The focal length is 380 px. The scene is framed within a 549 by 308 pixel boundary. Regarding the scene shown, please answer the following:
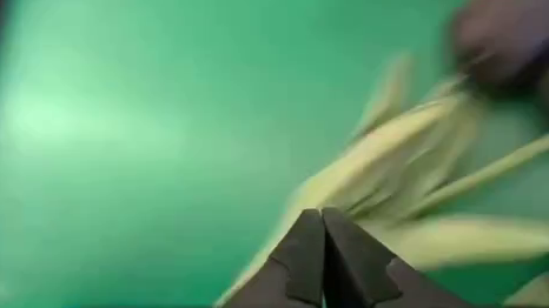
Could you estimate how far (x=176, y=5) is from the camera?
23.1 centimetres

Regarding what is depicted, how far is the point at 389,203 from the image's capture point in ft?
0.519

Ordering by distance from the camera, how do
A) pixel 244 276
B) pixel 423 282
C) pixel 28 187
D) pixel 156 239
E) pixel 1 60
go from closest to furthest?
pixel 423 282, pixel 244 276, pixel 156 239, pixel 28 187, pixel 1 60

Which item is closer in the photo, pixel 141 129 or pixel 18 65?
pixel 141 129

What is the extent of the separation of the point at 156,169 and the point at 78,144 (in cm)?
7.8

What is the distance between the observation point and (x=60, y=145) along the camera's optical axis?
0.272 m

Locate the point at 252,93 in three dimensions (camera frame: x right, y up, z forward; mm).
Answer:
(-11, 30, 193)

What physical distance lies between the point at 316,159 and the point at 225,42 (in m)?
0.085

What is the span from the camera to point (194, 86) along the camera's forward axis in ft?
0.702

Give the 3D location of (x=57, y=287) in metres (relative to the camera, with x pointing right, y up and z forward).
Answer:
(-0.141, -0.087, 0.251)

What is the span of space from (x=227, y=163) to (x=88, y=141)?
0.117 metres

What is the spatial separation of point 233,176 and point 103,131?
0.363ft

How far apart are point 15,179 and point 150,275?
0.162m

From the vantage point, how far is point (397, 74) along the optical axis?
0.158m

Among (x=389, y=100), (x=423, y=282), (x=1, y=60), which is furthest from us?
(x=1, y=60)

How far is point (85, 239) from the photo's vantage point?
244mm

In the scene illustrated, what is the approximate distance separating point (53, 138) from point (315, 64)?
0.677ft

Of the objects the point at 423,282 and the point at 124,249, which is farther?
the point at 124,249

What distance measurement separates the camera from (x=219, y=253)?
19.0 cm

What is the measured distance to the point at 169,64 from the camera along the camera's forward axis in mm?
227

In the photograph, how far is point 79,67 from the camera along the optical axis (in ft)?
0.899

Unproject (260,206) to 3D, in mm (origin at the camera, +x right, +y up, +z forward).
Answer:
(-6, -25, 182)
